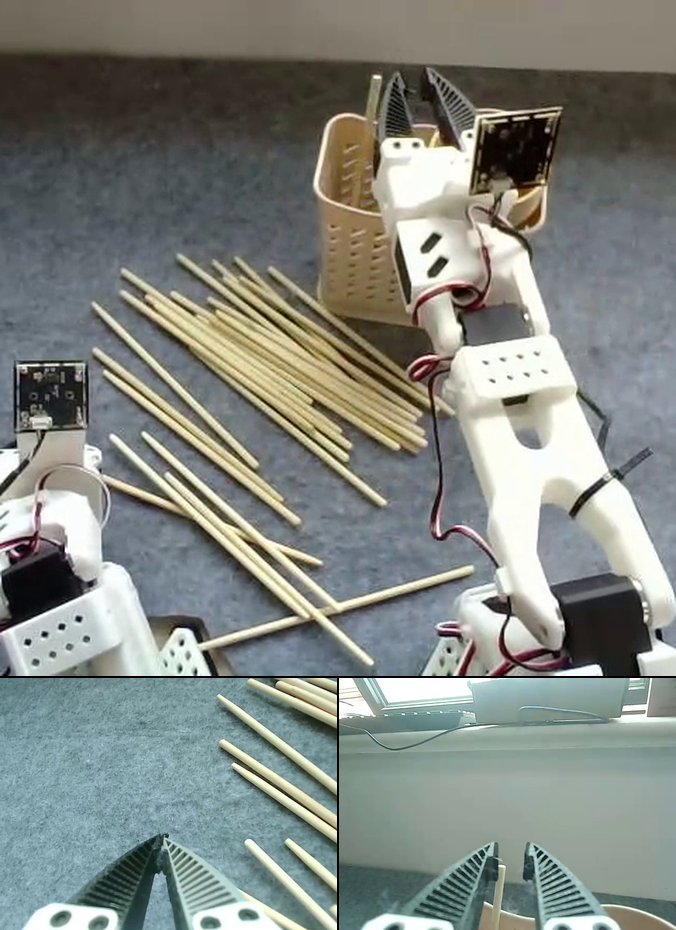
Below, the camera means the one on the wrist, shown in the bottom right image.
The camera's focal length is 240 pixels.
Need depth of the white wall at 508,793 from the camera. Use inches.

About 15 inches.

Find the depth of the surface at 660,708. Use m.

About 0.25 meters.

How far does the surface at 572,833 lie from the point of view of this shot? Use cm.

About 38 centimeters.

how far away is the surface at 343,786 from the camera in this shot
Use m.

About 0.47 meters.

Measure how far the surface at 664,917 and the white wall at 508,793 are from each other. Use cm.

About 27 centimeters.

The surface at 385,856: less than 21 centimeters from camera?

No.

